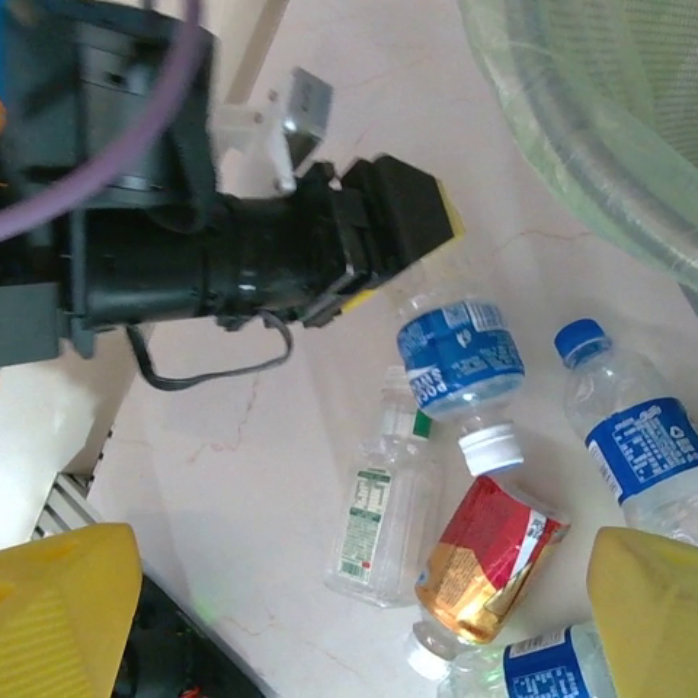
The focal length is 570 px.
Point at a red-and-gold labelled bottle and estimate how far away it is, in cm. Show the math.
Pixel: (499, 537)
Edge pixels: (442, 623), (527, 496)
Span in pixels = sqrt((527 - 442)^2 + (623 - 496)^2) = 153 px
True span ≈ 9.1 cm
Depth = focal length * true span / span in pixels = 570 * 9.1 / 153 = 33.9 cm
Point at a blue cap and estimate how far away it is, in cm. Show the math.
Pixel: (580, 341)
Edge pixels: (558, 353), (603, 328)
Span in pixels = sqrt((603 - 558)^2 + (353 - 328)^2) = 51 px
True span ≈ 3.0 cm
Depth = focal length * true span / span in pixels = 570 * 3.0 / 51 = 33.5 cm
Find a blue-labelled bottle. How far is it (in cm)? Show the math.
Pixel: (671, 483)
Edge pixels: (608, 485), (691, 423)
Span in pixels = sqrt((691 - 608)^2 + (485 - 423)^2) = 104 px
True span ≈ 5.3 cm
Depth = focal length * true span / span in pixels = 570 * 5.3 / 104 = 29.0 cm
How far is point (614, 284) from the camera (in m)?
0.381
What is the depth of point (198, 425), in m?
0.587
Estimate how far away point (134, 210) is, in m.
0.227
